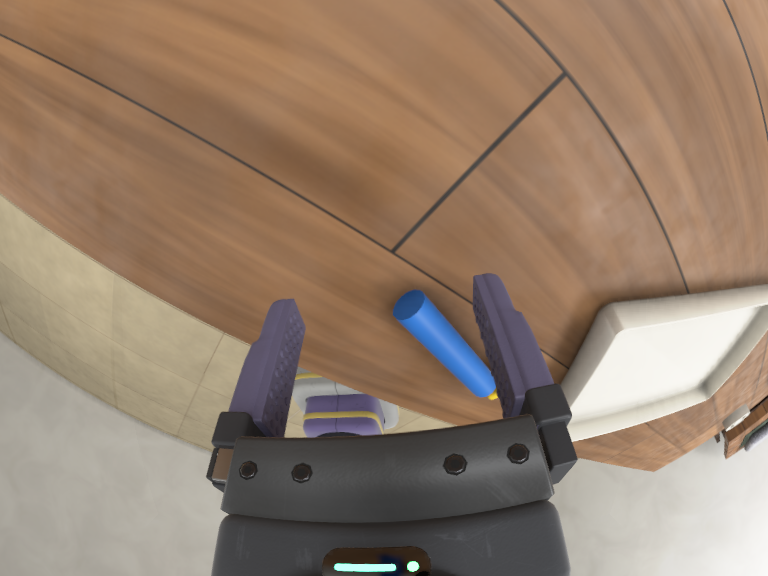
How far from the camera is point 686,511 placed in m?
1.419

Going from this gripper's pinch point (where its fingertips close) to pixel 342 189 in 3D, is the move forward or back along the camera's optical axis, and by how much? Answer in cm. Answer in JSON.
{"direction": "forward", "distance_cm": 2.7}

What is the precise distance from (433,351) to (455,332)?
1.9 centimetres

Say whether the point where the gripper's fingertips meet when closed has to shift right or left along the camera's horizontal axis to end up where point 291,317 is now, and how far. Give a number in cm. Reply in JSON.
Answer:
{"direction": "left", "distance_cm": 3.5}

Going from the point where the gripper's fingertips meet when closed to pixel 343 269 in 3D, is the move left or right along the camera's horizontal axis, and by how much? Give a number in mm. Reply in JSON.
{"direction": "left", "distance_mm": 23}

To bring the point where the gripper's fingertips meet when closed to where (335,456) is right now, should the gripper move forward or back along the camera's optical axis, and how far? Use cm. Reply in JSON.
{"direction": "back", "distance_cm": 6.7}

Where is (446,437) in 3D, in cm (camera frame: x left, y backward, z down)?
(-1.3, -6.4, 3.1)

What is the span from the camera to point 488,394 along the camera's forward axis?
0.241 metres

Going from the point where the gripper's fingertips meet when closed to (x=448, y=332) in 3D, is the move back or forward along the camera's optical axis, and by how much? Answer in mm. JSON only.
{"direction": "forward", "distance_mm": 70}

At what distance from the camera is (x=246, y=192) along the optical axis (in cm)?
15.6

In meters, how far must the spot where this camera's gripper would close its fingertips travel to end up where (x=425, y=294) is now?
0.076

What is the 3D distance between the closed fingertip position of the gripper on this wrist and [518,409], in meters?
0.066

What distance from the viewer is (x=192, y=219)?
16.5 cm

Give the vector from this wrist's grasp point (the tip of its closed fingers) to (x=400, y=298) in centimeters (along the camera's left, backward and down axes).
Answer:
(-1.0, -7.1, 0.1)

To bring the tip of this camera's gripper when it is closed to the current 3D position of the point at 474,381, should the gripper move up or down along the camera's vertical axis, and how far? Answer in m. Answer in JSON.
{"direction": "down", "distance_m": 0.061}

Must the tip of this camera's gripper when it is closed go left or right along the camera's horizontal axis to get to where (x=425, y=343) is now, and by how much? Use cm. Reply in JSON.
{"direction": "right", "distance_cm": 2.5}

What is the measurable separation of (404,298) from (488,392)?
4.25 inches

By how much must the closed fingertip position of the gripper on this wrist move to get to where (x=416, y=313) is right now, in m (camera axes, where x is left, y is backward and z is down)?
(-0.018, -0.053, 0.008)

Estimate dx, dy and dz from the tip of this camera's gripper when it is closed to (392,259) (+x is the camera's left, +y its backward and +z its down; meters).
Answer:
(-0.004, -0.055, -0.022)
